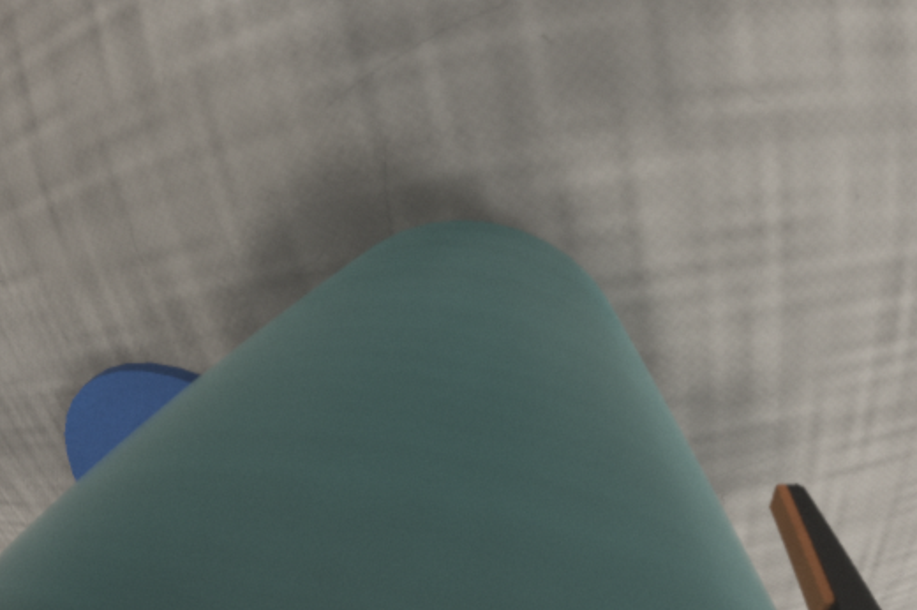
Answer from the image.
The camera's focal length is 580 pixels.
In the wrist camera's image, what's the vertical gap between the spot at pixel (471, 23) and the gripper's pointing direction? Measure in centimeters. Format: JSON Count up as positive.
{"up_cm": 8.3}
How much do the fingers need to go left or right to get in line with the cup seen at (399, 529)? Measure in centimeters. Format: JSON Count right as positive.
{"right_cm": -1.8}
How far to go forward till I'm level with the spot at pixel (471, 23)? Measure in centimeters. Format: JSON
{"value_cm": 2.3}
